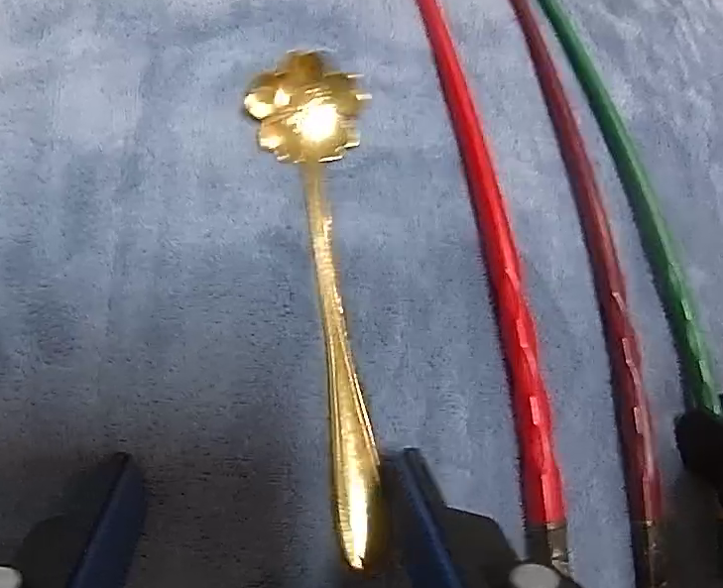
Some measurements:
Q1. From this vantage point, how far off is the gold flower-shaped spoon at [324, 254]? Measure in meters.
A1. 0.138 meters

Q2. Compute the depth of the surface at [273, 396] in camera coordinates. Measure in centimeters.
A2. 12.6 centimeters

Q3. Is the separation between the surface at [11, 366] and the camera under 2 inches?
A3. no

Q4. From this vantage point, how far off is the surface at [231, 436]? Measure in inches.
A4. 4.7 inches

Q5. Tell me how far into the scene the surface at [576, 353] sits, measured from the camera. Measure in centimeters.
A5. 15.0 centimeters

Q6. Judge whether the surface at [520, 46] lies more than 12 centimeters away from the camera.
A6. yes

